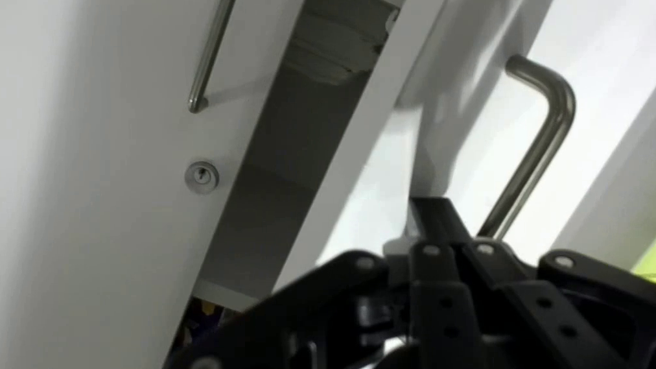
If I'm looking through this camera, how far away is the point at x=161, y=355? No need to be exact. 0.38 m.
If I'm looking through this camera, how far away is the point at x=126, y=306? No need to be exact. 0.37 m.
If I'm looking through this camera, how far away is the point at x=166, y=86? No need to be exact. 0.31 m.
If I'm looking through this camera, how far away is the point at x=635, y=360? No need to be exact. 0.10 m.
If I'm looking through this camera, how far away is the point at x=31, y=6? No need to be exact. 0.30 m.
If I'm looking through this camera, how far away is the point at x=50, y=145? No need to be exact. 0.33 m.
